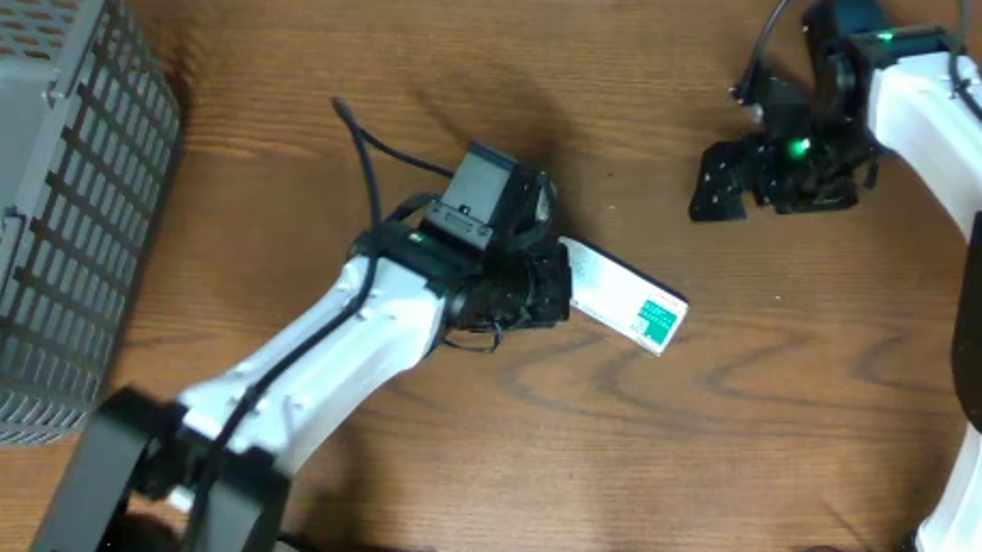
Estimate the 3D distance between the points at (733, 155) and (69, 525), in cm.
56.7
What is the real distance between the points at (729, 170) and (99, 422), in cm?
53.1
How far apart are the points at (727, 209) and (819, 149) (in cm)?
8.9
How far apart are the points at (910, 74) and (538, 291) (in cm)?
32.2
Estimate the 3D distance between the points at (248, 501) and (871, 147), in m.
0.522
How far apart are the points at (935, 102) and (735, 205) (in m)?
0.237
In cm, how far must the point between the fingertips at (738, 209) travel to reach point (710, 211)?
6.6
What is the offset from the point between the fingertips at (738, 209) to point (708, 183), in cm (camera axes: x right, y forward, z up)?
-3.6, -5.4, 2.2
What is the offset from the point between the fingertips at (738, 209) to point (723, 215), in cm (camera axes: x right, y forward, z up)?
-2.8, -9.0, -0.6
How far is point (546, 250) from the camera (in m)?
0.782
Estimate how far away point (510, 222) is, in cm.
70.4
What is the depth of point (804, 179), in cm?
80.4
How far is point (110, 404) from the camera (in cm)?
44.1
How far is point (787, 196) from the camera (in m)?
0.811
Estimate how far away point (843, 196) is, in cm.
84.0
